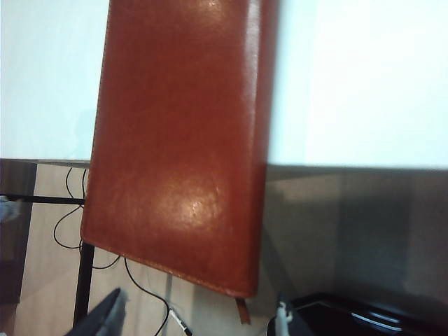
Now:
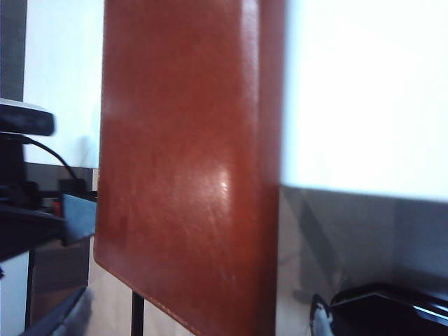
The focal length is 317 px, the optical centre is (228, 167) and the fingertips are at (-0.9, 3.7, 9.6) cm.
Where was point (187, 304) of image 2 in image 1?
[186, 260]
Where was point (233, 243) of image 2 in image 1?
[231, 202]
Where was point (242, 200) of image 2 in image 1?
[240, 170]
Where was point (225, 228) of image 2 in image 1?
[225, 193]
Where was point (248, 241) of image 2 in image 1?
[244, 201]
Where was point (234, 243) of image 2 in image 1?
[232, 202]
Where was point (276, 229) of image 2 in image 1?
[264, 195]
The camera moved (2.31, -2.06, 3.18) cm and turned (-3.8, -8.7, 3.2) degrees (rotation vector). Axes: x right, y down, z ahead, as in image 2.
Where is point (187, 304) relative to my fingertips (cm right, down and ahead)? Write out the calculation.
Same point in image 1: (186, 260)
Lens distortion: small
Without the rotation = (186, 260) rotated by (3.8, 8.7, -3.2) degrees = (239, 238)
Disparity in y = 238 − 304 = -66 px
Pixels from centre = 238 − 167 = 71 px
Depth = (focal length × move down − pixels from centre × move ahead) / disparity = (317 × (-2.06) − 71 × 3.18) / (-66) = (-653.02 − 225.78) / (-66) = -878.8 / (-66) = 13.3 cm
Right of the camera = (x − centre x) × depth / focal length = (187 − 228) × 13.3 / 317 = -1.7 cm
Down from the camera = (y − centre y) × depth / focal length = (304 − 167) × 13.3 / 317 = 5.7 cm
From the fingertips = (right, down, depth) − fingertips = (-1.7, 5.7, 13.3) − (-0.9, 3.7, 9.6) = (-0.8, 2.0, 3.7) cm
Between the fingers? no
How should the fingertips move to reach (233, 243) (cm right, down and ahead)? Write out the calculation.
Same point in image 1: (231, 202)
Lens distortion: small
Without the rotation = (231, 202) rotated by (3.8, 8.7, -3.2) degrees = (281, 180)
Disparity in y = 180 − 243 = -63 px
Pixels from centre = 180 − 167 = 13 px
Depth = (focal length × move down − pixels from centre × move ahead) / disparity = (317 × (-2.06) − 13 × 3.18) / (-63) = (-653.02 − 41.34) / (-63) = -694.36 / (-63) = 11.0 cm
Right of the camera = (x − centre x) × depth / focal length = (233 − 228) × 11.0 / 317 = 0.2 cm
Down from the camera = (y − centre y) × depth / focal length = (243 − 167) × 11.0 / 317 = 2.6 cm
From the fingertips = (right, down, depth) − fingertips = (0.2, 2.6, 11.0) − (-0.9, 3.7, 9.6) = (1.1, -1.1, 1.4) cm
Between the fingers? no
